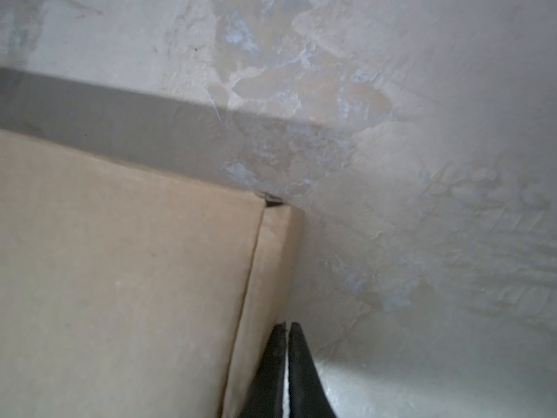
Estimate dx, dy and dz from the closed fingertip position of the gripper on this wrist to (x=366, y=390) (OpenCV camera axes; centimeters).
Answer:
(3.9, 3.1, 1.5)

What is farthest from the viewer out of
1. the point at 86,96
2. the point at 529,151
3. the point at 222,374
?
the point at 86,96

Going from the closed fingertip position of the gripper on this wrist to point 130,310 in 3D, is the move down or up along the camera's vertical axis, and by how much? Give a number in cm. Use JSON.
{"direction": "up", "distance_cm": 1.8}

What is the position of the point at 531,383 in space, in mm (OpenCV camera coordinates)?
(109, 70, 98)

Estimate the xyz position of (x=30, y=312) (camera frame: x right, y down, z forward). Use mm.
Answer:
(-90, 35, 89)

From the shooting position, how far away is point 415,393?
10.6 centimetres

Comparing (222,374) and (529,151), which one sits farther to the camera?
(529,151)

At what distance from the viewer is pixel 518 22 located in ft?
0.343

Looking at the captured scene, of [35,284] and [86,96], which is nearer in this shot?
[35,284]

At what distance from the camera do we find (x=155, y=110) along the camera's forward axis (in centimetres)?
14.0

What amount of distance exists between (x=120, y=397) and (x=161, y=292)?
3.4 centimetres

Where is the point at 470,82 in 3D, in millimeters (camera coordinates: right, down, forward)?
(91, -56, 107)

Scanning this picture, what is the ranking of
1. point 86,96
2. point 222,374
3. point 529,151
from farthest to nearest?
1. point 86,96
2. point 529,151
3. point 222,374

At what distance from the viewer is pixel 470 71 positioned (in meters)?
0.108

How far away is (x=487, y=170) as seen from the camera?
0.343 ft

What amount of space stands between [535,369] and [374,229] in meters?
0.086

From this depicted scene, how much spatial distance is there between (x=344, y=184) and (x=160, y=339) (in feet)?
0.313

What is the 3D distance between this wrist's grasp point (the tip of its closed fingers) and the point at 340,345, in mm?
36

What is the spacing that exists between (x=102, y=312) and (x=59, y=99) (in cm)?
14.5

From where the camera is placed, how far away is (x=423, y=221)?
10.9cm

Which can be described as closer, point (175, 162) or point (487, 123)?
point (487, 123)

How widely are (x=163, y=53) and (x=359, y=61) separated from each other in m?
0.112

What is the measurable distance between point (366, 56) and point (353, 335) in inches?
5.11

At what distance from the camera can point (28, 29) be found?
0.530ft

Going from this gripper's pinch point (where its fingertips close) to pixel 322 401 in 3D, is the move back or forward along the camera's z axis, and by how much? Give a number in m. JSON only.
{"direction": "back", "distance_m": 0.035}

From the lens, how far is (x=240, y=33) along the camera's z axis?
0.131m

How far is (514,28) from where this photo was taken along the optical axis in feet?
0.344
